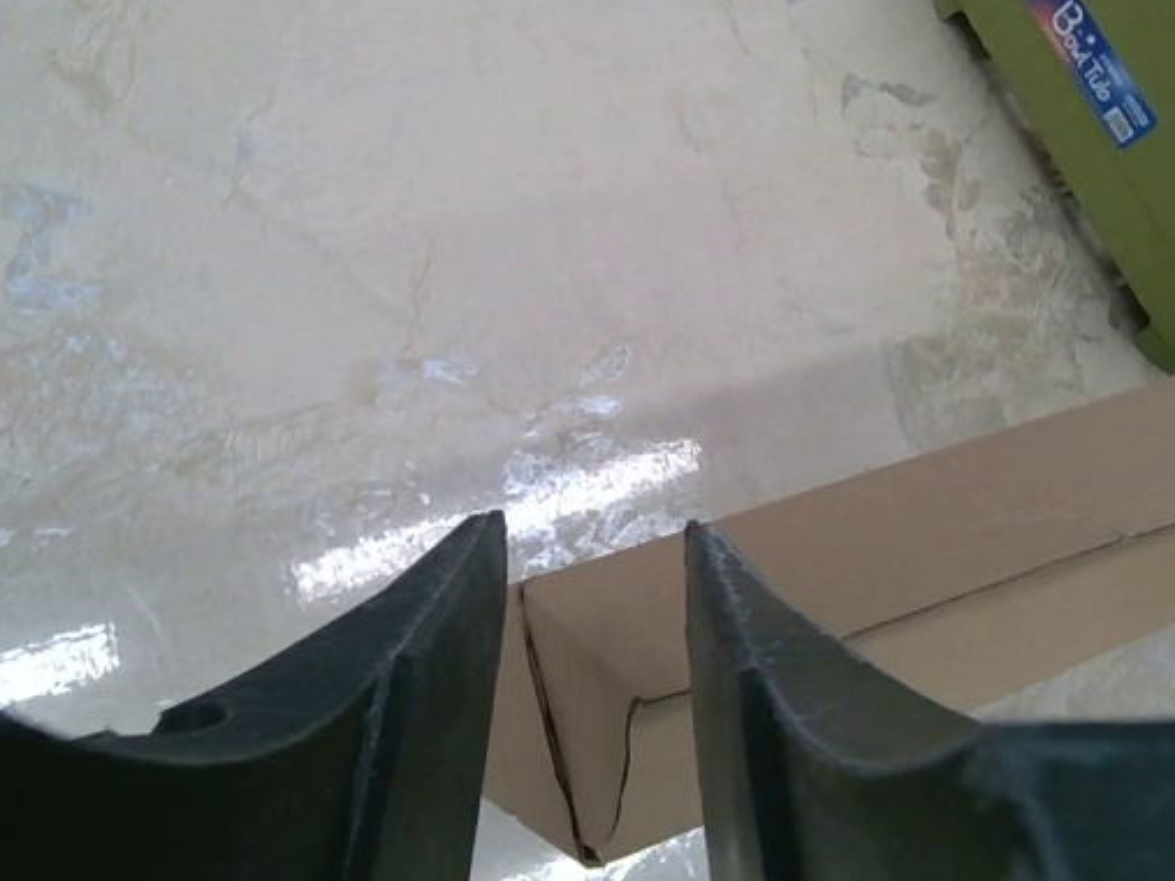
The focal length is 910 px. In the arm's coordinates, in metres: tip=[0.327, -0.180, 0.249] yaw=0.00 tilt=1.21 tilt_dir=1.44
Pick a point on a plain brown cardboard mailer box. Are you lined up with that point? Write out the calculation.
Plain brown cardboard mailer box: at (986, 564)
Spot straight below the gripper: (420, 641)
Offset right in the picture ≈ 0.108 m
Offset up in the picture ≈ 0.006 m
Picture right, in the arm's axes = (cos(yaw), sin(yaw)) = (cos(0.00), sin(0.00)) = (1.000, 0.000)
Picture up, in the arm's axes = (-sin(yaw), cos(yaw)) = (0.000, 1.000)
Move = offset right × picture right + offset up × picture up = 0.108 × (1.000, 0.000) + 0.006 × (0.000, 1.000) = (0.108, 0.006) m
Goal = tip + move = (0.327, -0.180) + (0.108, 0.006) = (0.435, -0.174) m
Length of the move = √(0.108² + 0.006²) = 0.108 m
Lined up (within 0.02 m)? 0.108 ≥ 0.02, so no
